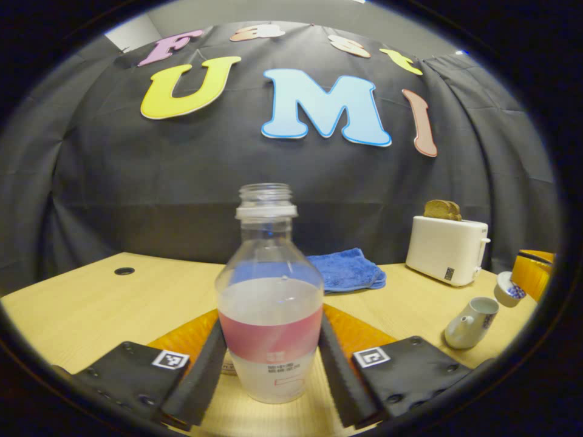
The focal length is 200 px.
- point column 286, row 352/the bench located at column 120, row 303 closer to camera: point column 286, row 352
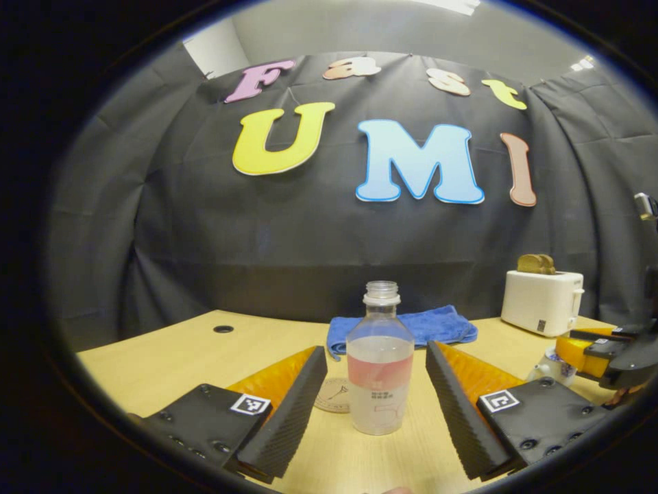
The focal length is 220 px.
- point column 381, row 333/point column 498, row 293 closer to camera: point column 381, row 333
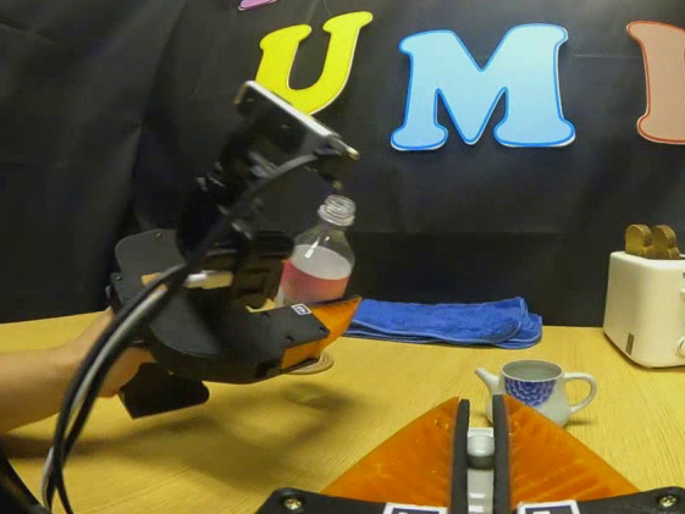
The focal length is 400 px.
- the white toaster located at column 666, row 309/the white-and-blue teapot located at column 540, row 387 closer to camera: the white-and-blue teapot
